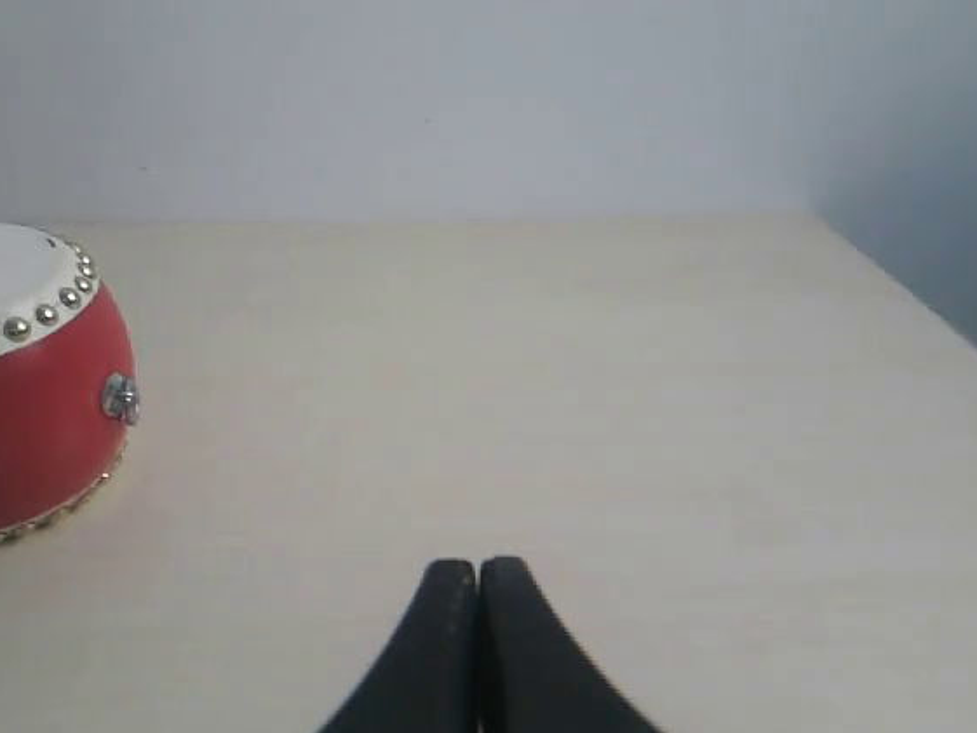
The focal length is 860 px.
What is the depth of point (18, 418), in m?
0.331
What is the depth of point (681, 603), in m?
0.358
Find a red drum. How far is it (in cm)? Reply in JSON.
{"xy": [6, 392], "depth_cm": 32.5}
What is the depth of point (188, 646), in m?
0.330
